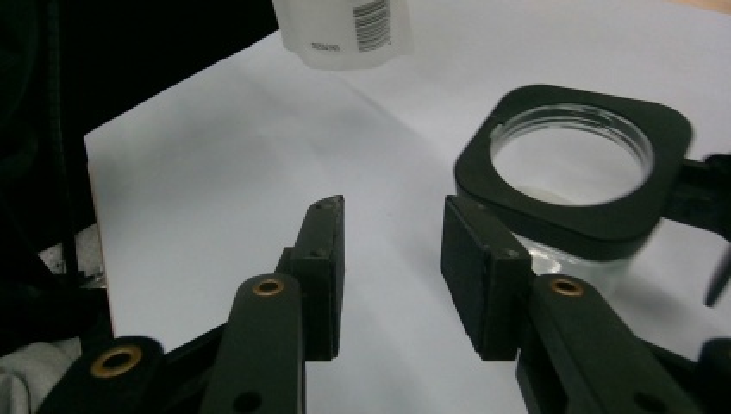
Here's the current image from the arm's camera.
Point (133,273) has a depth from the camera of 27.9 centimeters.
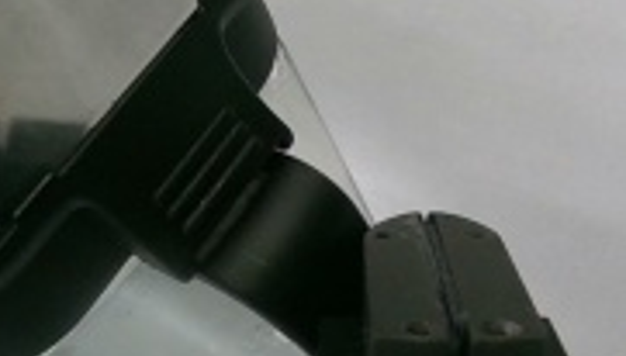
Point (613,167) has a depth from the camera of 16.4 centimeters.
